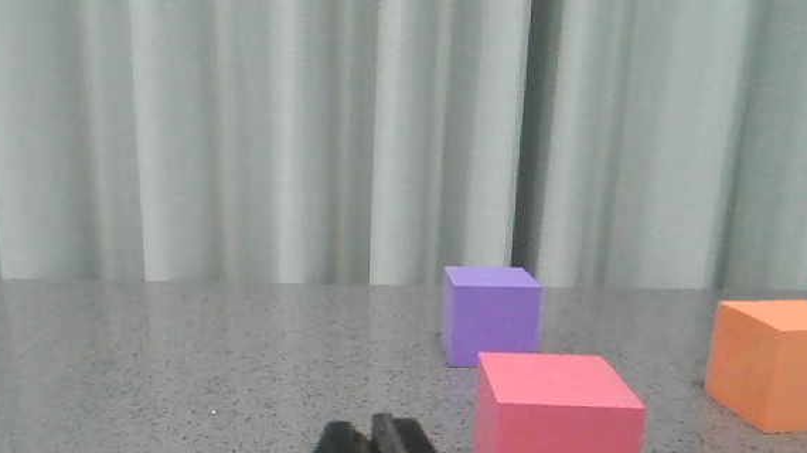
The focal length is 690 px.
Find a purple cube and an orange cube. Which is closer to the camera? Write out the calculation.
Purple cube: at (490, 316), depth ≈ 48.0 cm
Orange cube: at (766, 363), depth ≈ 39.5 cm
Depths: 39.5 < 48.0
Answer: orange cube
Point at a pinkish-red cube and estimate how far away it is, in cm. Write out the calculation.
Pixel: (558, 443)
Opposite edges: (475, 440), (640, 448)
Size in pixels = sqrt((640 - 475)^2 + (448 - 440)^2) = 165 px
True size ≈ 7.4 cm
Distance = focal length * true size / size in pixels = 690 * 7.4 / 165 = 30.9 cm
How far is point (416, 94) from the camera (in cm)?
67.2
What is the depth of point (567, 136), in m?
0.68
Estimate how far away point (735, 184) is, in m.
0.71
